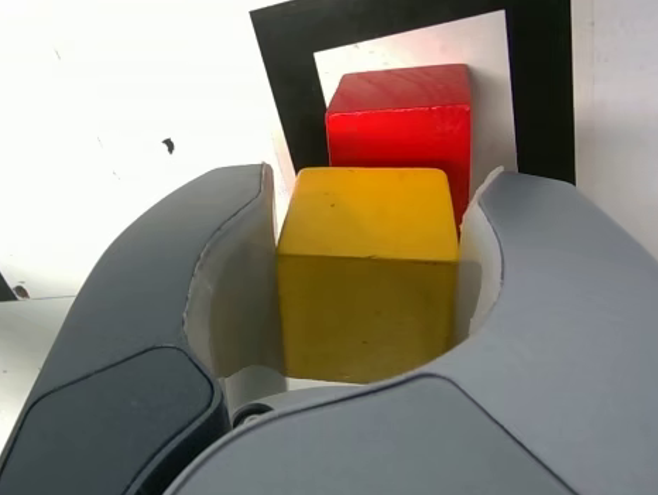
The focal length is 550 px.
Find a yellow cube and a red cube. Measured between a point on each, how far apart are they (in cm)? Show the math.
Yellow cube: pixel (366, 265), depth ≈ 11.7 cm
Red cube: pixel (400, 130), depth ≈ 15.6 cm
Offset across the image ≈ 3.8 cm
Depth offset = 15.6 − 11.7 = 3.9 cm
Distance = √(offset across the image² + depth offset²) = √(3.8² + 3.9²) = 5.4 cm
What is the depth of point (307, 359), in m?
0.132
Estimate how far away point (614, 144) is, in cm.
18.2
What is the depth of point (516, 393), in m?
0.061
